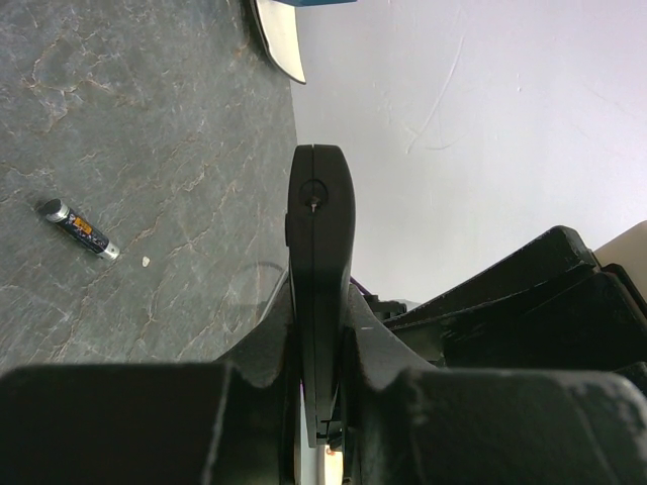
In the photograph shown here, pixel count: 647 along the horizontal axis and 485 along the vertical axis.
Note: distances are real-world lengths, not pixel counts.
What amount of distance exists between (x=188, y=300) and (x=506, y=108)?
59.6 centimetres

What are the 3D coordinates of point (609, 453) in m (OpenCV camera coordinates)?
(0.021, 0.016, 0.029)

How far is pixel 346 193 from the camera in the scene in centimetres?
8.1

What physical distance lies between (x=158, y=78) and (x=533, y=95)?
1.951ft

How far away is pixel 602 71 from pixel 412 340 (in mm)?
650

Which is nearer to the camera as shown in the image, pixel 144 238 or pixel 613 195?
pixel 144 238

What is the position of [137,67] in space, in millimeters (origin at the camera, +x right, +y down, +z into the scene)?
(-118, -109, 242)

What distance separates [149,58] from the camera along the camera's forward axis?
254 millimetres

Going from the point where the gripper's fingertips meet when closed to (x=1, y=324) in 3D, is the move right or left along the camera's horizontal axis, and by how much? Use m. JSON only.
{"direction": "left", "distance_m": 0.124}

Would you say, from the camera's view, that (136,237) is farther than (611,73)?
No

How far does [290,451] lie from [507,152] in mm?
702

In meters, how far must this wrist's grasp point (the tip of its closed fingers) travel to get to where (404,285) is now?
0.68

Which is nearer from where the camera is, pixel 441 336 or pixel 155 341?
pixel 441 336

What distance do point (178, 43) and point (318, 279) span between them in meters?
0.28

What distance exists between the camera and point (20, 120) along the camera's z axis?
16.3 centimetres

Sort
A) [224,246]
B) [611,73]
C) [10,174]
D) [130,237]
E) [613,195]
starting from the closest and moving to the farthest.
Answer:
[10,174] → [130,237] → [224,246] → [611,73] → [613,195]

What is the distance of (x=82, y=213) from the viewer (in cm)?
19.4

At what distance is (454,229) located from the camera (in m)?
0.75

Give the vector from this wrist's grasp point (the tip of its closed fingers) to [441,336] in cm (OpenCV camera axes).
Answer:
(5.6, 2.6, 4.2)

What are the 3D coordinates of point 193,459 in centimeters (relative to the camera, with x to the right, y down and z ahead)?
(-1.2, 1.9, 3.4)

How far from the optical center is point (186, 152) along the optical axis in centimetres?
29.9

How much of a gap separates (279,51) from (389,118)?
0.763ft

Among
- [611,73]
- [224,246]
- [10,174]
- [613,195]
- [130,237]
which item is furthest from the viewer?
[613,195]

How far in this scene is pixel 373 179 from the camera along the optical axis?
0.72m

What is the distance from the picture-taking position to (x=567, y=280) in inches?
6.46

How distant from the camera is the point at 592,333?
0.16m

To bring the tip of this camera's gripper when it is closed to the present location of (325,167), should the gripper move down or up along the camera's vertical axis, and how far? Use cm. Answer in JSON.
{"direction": "up", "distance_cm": 3.5}
